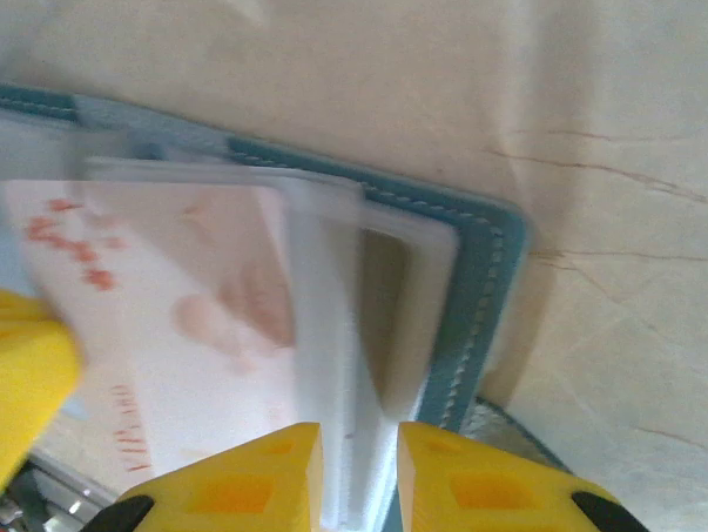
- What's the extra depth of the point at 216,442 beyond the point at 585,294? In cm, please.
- About 3.6 cm further away.
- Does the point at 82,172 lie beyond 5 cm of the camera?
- Yes
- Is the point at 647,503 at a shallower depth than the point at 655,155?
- No
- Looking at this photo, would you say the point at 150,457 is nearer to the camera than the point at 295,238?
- No
